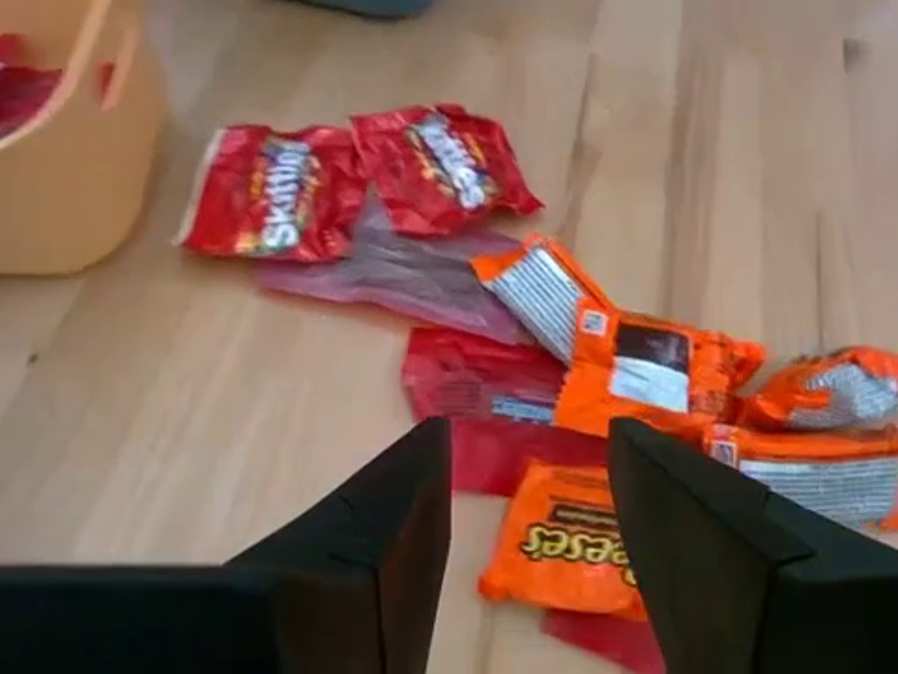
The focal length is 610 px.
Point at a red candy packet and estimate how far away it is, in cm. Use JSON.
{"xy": [436, 150], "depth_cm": 27.4}
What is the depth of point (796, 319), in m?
0.263
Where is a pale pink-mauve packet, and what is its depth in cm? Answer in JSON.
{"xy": [406, 274], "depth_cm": 25.2}
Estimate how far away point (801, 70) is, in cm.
33.8
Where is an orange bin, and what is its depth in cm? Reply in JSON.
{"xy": [25, 206], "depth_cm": 20.1}
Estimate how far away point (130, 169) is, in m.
0.242
